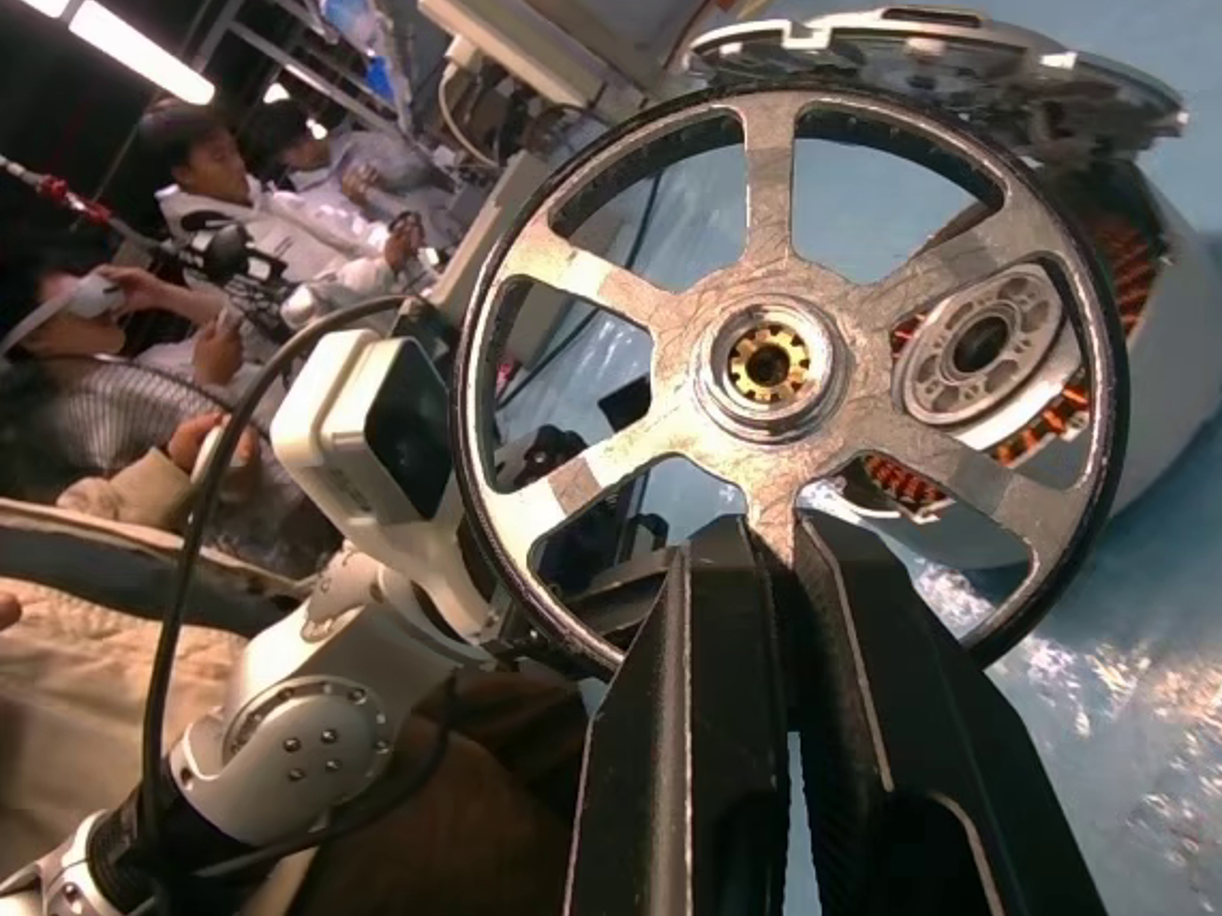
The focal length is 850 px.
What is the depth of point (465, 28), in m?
0.842
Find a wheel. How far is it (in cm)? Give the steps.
Location: (777, 388)
Edge pixels: (451, 377), (1123, 366)
Apparent span = √((1123 − 451)² + (377 − 366)²) = 672 px
Real span ≈ 8.0 cm
Depth = focal length × real span / apparent span = 850 × 8.0 / 672 = 10.1 cm
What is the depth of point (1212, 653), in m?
0.158
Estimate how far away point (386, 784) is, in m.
0.308
